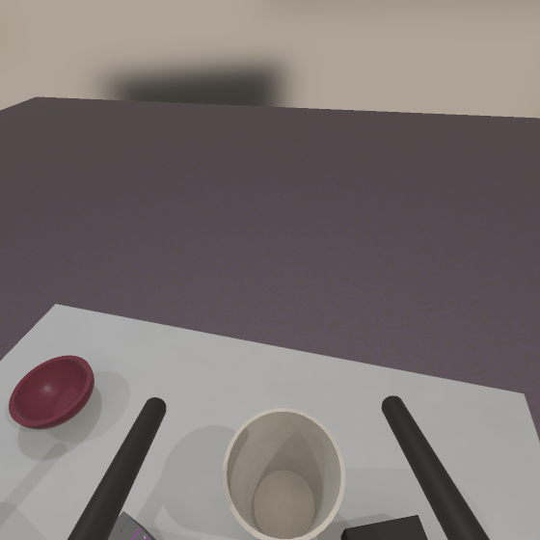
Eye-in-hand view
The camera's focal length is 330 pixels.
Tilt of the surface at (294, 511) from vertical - 90 degrees
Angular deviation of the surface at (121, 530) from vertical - 90 degrees
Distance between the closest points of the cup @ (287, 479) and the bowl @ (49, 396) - 18.8cm
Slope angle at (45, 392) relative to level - 39 degrees
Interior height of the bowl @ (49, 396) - 3.0cm
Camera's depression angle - 42 degrees
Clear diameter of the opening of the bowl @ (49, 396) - 7.1cm
